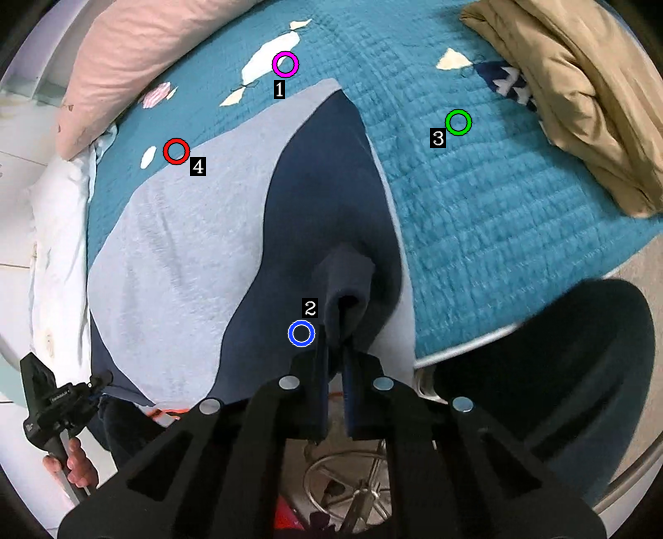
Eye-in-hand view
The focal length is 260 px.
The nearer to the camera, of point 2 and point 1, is point 2.
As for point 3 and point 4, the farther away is point 4.
